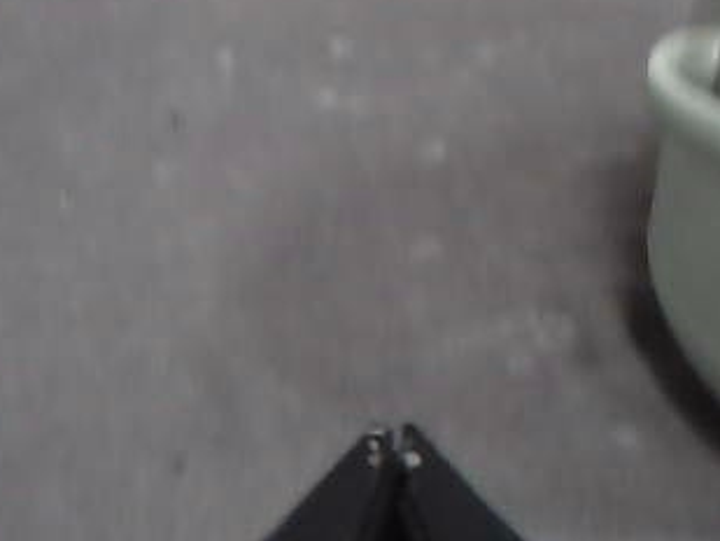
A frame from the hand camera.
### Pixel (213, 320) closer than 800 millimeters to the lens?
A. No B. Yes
B

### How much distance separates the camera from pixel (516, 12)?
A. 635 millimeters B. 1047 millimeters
A

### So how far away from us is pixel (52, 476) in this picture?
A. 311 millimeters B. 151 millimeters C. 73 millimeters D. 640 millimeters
A

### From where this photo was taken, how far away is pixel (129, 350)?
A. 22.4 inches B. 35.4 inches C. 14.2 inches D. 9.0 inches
C

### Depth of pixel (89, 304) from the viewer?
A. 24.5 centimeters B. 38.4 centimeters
B

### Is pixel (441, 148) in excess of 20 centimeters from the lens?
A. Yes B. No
A

